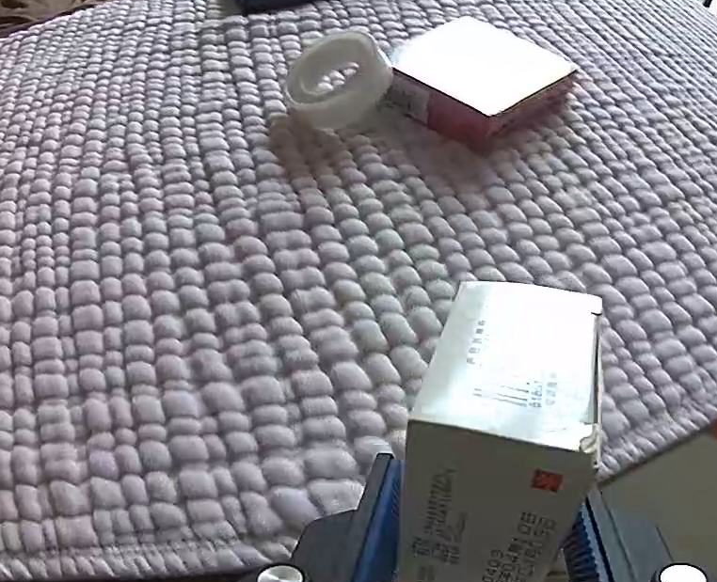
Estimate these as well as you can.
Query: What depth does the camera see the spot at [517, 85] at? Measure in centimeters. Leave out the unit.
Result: 26.0
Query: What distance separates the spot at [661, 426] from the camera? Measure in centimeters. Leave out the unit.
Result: 17.1
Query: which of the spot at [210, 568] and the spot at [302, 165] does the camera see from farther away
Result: spot at [302, 165]
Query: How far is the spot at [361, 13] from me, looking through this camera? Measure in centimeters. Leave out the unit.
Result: 35.4
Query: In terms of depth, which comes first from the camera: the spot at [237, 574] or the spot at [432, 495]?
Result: spot at [432, 495]
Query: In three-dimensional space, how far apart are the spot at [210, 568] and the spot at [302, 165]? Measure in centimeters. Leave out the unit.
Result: 16.8
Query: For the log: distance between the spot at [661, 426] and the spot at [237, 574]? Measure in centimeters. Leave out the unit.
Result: 14.2
